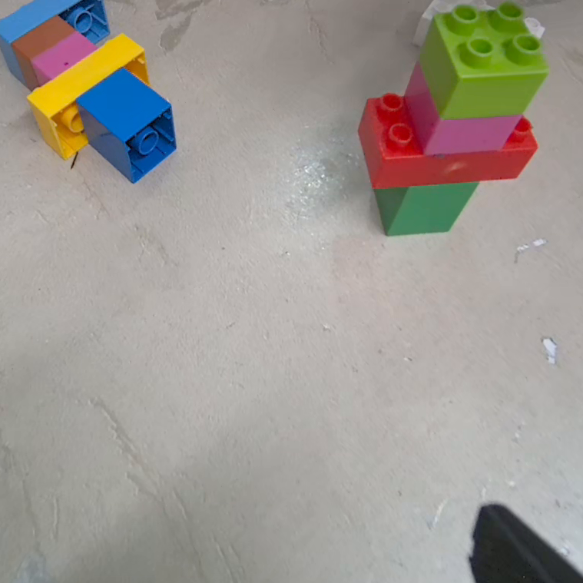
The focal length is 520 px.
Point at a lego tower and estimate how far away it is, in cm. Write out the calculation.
Pixel: (446, 137)
Endpoints: (380, 217), (529, 30)
Apparent size = √((529 - 380)² + (217 - 30)²) = 239 px
True size ≈ 9.5 cm
Distance from the camera = focal length · true size / apparent size = 520 · 9.5 / 239 = 20.7 cm
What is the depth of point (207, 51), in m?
0.310
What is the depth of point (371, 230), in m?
0.248
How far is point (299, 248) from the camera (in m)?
0.243
